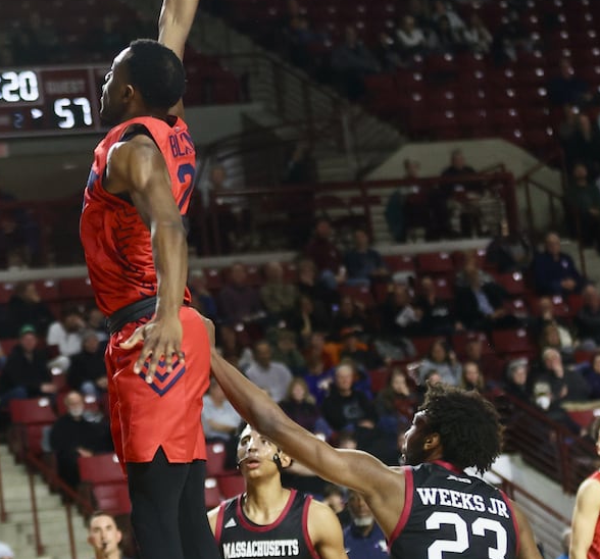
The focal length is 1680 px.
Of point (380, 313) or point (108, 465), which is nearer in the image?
point (108, 465)

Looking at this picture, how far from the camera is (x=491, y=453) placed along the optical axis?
5.53 m

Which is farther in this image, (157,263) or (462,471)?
(462,471)

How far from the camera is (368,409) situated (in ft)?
46.8

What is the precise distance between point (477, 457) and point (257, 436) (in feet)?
5.45

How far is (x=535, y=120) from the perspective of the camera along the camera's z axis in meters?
21.7

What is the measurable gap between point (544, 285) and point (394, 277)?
1.61m

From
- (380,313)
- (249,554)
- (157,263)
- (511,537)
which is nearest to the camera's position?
(157,263)

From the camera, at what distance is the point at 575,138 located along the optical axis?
20258 mm

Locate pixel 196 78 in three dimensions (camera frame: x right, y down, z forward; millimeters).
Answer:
(-1309, -2545, 21214)

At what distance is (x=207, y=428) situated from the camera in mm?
14254

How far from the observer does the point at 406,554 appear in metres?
5.41

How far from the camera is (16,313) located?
1564 centimetres

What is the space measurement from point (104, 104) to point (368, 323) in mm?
11771

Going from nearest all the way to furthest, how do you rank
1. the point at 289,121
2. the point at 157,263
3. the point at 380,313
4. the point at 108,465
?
1. the point at 157,263
2. the point at 108,465
3. the point at 380,313
4. the point at 289,121

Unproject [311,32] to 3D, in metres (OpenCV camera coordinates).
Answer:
(0.15, -3.26, 22.23)

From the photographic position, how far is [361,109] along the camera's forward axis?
21.5 meters

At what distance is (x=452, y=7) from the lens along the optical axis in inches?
921

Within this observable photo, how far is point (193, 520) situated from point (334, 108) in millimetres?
16890

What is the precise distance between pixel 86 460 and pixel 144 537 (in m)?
8.92

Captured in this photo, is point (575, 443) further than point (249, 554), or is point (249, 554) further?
point (575, 443)

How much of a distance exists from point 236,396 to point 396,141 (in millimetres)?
16395

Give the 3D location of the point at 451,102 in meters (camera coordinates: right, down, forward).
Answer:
(1.95, -2.27, 21.69)
